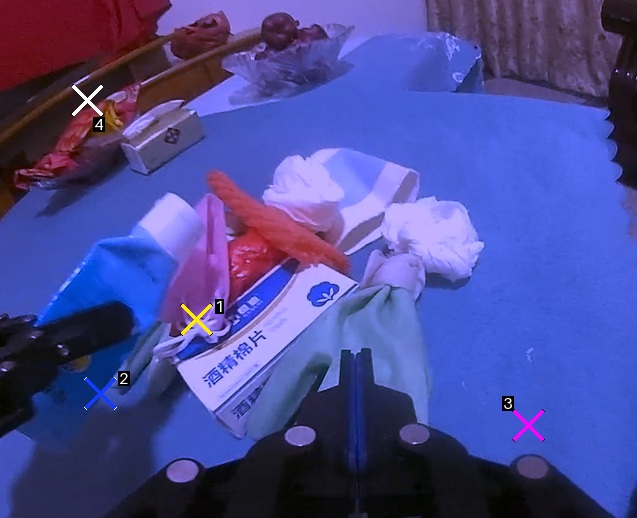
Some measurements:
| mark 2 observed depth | 0.148 m |
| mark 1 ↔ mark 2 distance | 0.065 m |
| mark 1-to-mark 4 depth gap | 0.918 m |
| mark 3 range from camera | 0.144 m |
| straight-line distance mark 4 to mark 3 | 1.501 m |
